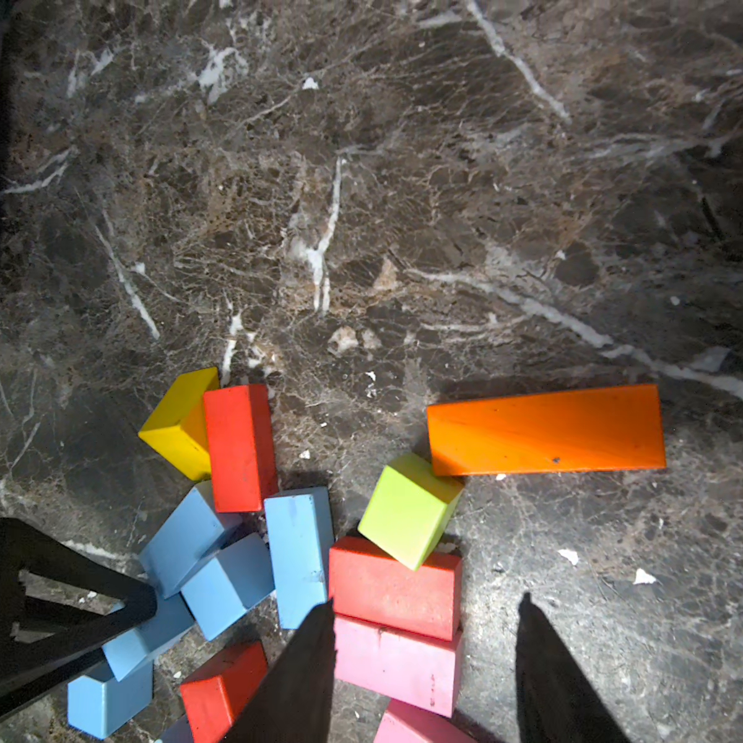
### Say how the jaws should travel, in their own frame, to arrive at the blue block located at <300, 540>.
left 5.9cm, down 6.4cm, forward 8.4cm

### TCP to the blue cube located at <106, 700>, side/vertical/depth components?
left 17.3cm, down 15.9cm, forward 6.7cm

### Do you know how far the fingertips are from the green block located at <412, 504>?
7.0cm

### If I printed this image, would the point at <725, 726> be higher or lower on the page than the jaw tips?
lower

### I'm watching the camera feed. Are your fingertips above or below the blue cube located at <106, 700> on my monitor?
above

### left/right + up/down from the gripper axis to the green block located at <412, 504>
left 0.5cm, down 2.6cm

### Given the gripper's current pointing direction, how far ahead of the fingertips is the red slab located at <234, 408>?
11.9cm

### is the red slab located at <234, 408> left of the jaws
yes

